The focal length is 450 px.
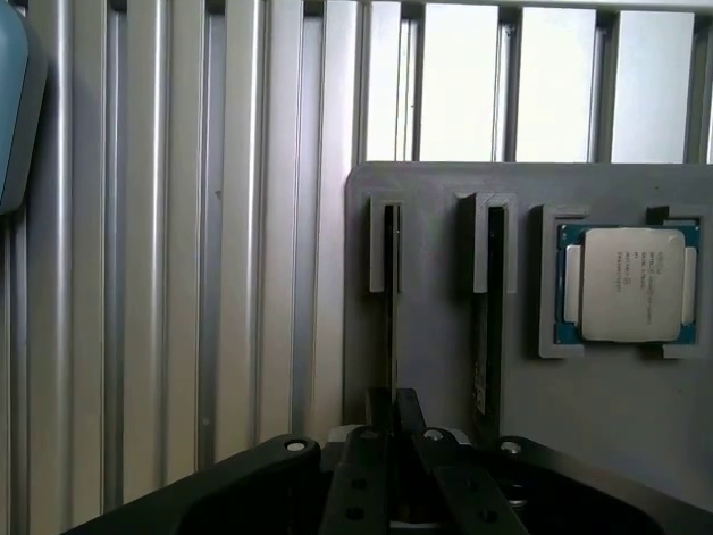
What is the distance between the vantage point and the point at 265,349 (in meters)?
0.186

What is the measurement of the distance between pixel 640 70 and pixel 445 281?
11.9cm

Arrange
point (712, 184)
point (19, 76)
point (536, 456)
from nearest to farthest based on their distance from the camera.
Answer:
point (536, 456), point (19, 76), point (712, 184)

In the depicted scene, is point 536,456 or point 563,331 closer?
point 536,456

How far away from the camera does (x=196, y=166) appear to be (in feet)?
0.607

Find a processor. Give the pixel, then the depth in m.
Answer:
(628, 283), 0.163 m

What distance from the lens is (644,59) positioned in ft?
0.603

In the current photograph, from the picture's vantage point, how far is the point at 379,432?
0.112 meters

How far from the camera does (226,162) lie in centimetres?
18.5

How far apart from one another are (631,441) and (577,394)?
1.18 inches

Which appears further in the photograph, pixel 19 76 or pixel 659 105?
pixel 659 105

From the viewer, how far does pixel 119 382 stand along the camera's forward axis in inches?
7.36

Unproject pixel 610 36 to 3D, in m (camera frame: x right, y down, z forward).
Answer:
(0.106, -0.096, 0.186)

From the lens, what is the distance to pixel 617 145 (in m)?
0.184

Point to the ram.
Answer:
[389, 327]

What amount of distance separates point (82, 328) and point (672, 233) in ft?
0.770

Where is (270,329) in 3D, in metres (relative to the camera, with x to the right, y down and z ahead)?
(-0.036, 0.026, 0.186)

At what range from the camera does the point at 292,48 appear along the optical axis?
0.185 m

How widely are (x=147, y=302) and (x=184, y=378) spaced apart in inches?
1.39
